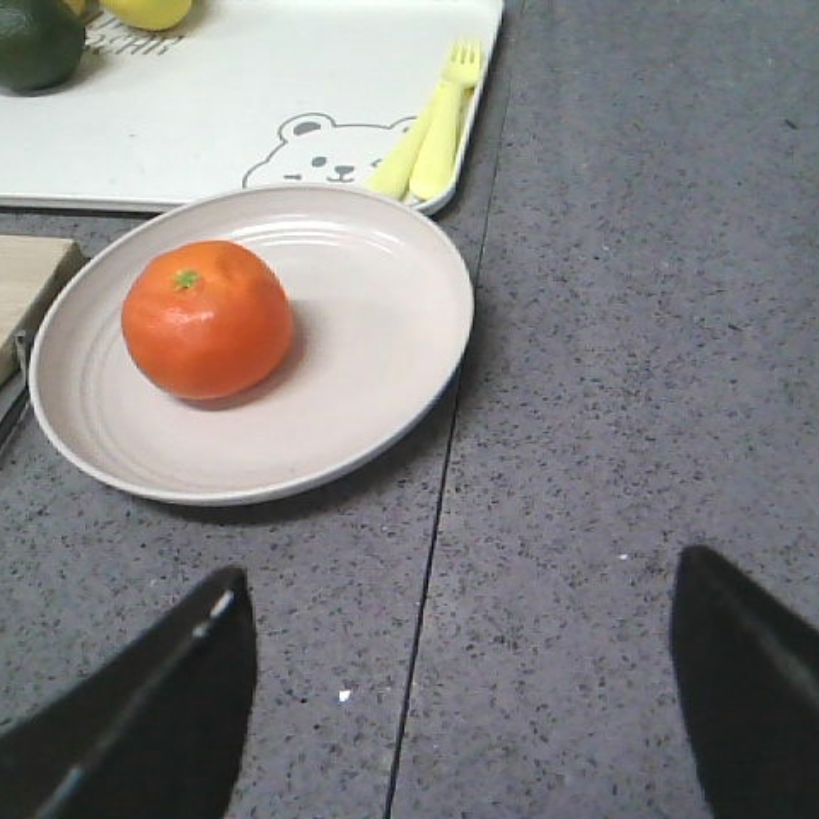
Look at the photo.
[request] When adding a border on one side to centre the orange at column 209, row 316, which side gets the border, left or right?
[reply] Left.
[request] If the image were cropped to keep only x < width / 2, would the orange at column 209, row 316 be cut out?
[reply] No.
